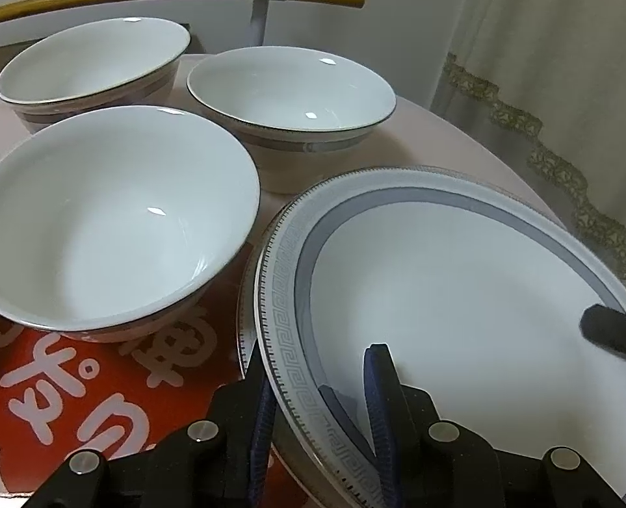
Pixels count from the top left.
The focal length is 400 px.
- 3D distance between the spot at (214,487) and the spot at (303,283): 7.7 centimetres.
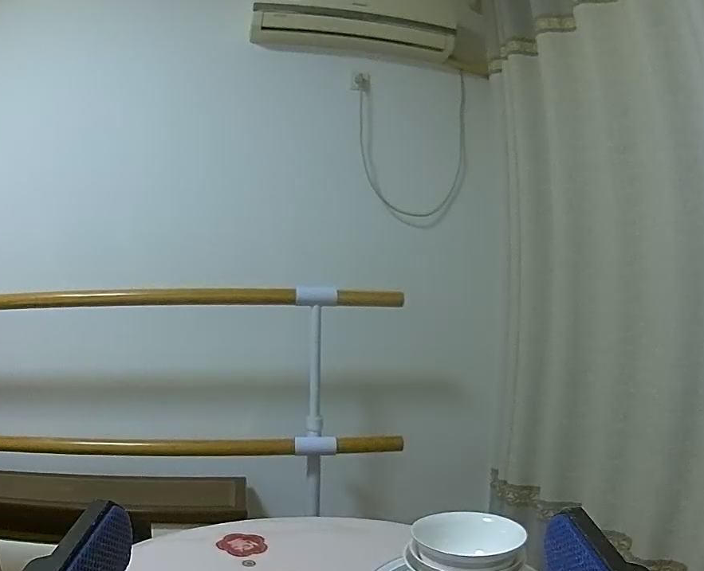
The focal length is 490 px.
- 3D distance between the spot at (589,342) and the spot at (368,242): 84.3 centimetres.
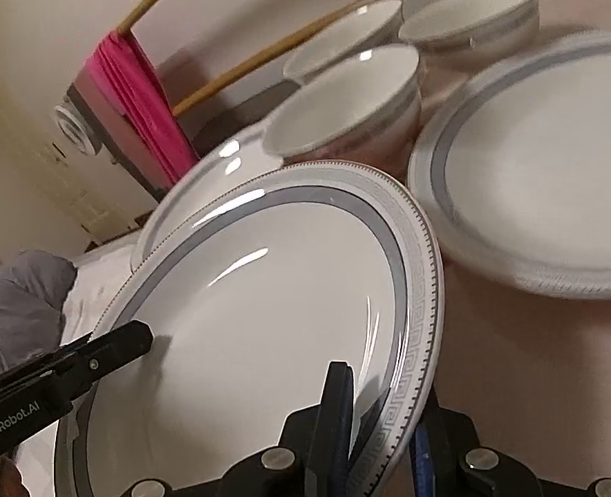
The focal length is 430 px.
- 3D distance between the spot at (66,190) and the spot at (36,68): 117.6 centimetres.
